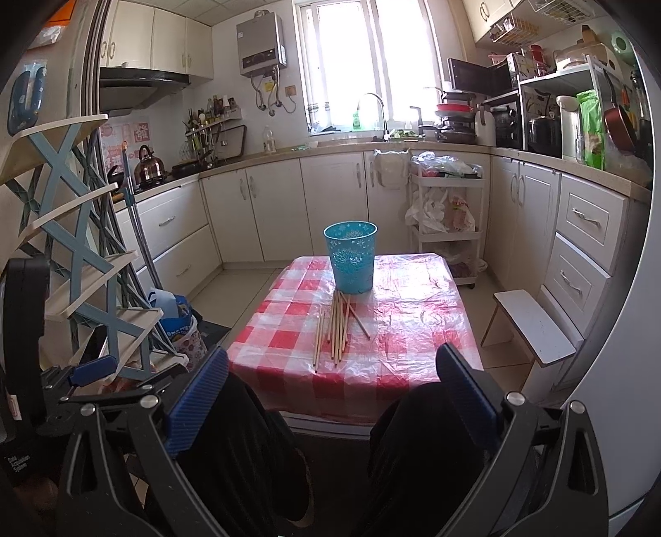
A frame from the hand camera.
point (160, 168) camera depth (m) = 1.4
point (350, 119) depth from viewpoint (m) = 1.7
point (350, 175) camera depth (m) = 1.4
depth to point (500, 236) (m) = 1.1
